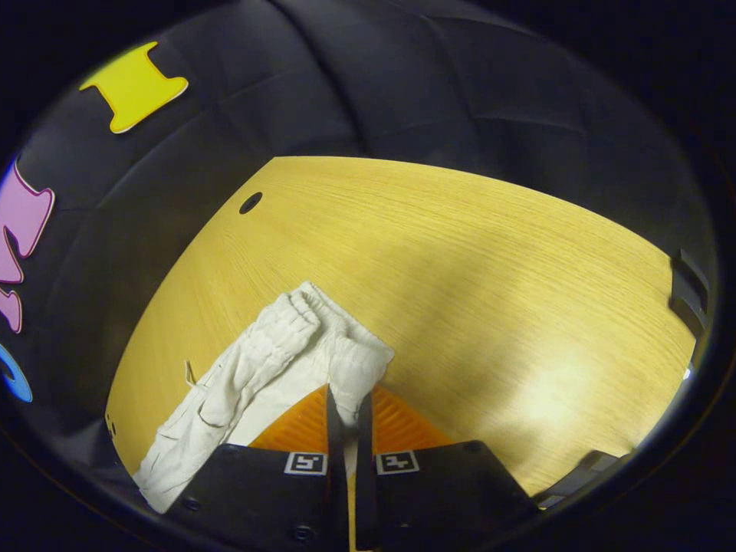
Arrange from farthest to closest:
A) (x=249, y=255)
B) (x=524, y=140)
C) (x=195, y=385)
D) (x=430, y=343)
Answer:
(x=524, y=140) > (x=249, y=255) > (x=195, y=385) > (x=430, y=343)

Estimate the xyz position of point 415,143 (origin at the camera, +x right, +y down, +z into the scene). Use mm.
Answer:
(111, -335, 470)

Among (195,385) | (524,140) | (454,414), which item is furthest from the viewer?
(524,140)

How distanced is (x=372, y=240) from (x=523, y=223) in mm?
124

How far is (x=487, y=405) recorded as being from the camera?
0.105m

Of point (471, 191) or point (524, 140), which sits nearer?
point (471, 191)

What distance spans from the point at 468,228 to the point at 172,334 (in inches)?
15.97

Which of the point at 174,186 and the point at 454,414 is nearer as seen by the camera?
the point at 454,414

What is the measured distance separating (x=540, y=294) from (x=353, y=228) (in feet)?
0.549

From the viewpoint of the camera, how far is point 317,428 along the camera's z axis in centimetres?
8.5

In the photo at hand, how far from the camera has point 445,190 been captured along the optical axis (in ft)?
0.667

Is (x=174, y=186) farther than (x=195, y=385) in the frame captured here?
Yes

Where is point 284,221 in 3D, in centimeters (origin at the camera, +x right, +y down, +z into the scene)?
(-10.1, -7.8, 28.4)

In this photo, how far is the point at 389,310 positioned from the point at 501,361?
82mm

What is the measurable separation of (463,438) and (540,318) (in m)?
0.089

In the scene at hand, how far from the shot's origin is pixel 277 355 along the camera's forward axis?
0.155 metres

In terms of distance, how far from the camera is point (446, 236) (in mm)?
176

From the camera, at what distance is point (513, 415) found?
9.5cm

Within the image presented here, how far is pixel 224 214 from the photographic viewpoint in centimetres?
40.9

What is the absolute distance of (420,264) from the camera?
17.2cm

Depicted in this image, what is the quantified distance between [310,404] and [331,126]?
576 mm

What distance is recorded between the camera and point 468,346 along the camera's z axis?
12.8cm

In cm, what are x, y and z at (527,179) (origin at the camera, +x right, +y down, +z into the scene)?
(38.3, -25.9, 45.3)
